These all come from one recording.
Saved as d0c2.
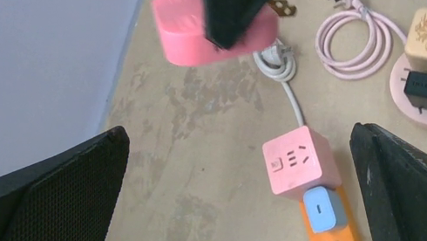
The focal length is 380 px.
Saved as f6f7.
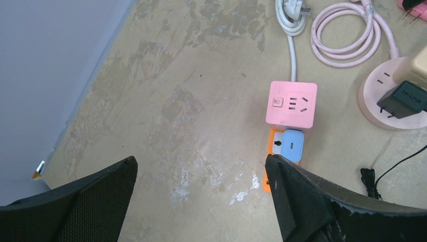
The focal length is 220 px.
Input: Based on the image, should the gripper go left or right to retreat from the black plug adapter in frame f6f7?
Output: left
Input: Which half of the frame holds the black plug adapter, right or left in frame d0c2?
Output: right
